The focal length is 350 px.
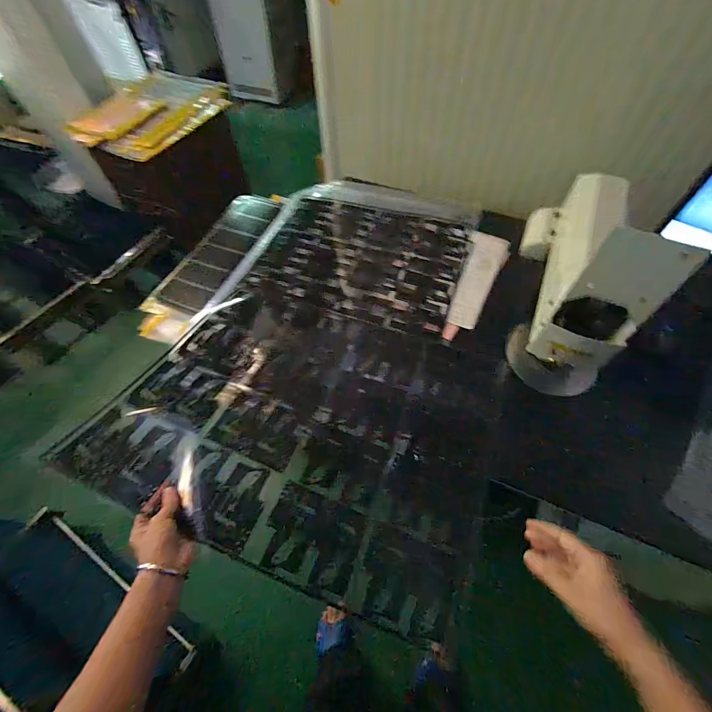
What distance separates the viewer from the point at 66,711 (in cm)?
31.8

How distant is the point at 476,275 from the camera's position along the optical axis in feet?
2.750

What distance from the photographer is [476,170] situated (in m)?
1.063

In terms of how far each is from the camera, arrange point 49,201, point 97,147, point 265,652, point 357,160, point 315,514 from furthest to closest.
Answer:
1. point 49,201
2. point 97,147
3. point 357,160
4. point 315,514
5. point 265,652

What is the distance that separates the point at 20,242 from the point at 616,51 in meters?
2.544

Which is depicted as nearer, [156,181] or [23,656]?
[23,656]

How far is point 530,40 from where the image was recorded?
848 mm

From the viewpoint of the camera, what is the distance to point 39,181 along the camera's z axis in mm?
1933

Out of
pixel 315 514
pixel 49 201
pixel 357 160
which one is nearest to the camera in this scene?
pixel 315 514

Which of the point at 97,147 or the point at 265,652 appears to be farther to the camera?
the point at 97,147

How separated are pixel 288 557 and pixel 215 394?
1.011 ft

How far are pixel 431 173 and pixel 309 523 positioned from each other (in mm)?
1083

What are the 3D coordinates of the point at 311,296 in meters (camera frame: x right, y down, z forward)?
(-0.106, -0.144, 0.828)

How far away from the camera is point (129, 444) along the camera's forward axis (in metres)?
0.534

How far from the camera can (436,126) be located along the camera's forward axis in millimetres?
1025

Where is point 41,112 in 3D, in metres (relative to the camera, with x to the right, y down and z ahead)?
(-1.459, -1.131, 1.605)

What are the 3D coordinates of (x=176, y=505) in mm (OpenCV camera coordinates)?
(-252, 211, 486)

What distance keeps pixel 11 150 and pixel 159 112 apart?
2.835 ft

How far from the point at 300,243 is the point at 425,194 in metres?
0.511

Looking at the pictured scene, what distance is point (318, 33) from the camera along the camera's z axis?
942mm

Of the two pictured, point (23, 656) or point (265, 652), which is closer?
point (265, 652)

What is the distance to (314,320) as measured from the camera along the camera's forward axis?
78.7cm

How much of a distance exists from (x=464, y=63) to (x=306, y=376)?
2.979 ft
